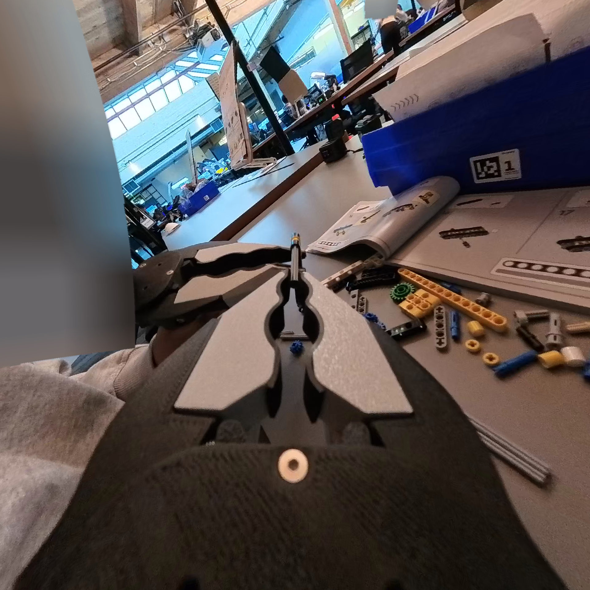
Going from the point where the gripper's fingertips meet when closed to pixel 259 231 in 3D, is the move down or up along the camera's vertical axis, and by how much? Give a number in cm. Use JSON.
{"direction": "up", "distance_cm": 15.0}

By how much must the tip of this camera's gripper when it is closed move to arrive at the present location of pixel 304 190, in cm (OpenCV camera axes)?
(2.8, -27.6, 53.9)

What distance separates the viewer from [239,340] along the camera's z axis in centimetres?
8.5

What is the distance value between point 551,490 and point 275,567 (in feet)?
0.46

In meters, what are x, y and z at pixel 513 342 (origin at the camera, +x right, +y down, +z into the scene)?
(0.136, 0.030, 0.154)

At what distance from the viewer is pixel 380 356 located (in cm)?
8.0

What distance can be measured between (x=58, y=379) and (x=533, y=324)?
1.155 feet

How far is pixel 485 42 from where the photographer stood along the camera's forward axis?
0.18 meters

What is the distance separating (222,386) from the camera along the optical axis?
2.76 inches

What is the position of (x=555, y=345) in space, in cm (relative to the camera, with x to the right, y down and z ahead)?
(14.6, 2.8, 13.9)

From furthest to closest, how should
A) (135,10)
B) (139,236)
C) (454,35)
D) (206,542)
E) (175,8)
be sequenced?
(175,8)
(135,10)
(139,236)
(454,35)
(206,542)

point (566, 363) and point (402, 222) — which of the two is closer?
point (566, 363)

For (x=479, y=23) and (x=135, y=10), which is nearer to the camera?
(x=479, y=23)

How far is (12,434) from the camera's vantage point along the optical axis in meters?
0.16

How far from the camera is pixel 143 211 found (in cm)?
237.3

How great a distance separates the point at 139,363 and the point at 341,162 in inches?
27.28

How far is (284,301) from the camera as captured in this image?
129 millimetres

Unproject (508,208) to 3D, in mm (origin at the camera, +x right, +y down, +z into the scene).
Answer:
(199, -81, 230)

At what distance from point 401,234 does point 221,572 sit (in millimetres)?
272

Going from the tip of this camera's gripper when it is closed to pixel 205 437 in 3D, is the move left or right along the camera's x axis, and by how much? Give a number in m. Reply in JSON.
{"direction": "left", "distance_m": 0.021}

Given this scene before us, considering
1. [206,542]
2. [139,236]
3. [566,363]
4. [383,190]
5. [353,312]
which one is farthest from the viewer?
[139,236]

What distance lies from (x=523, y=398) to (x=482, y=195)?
0.725 ft

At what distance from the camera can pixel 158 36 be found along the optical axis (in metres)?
4.61

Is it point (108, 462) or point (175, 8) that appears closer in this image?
point (108, 462)

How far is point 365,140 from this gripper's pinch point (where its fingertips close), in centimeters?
26.3

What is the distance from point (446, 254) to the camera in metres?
0.23

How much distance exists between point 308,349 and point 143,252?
89.51 inches
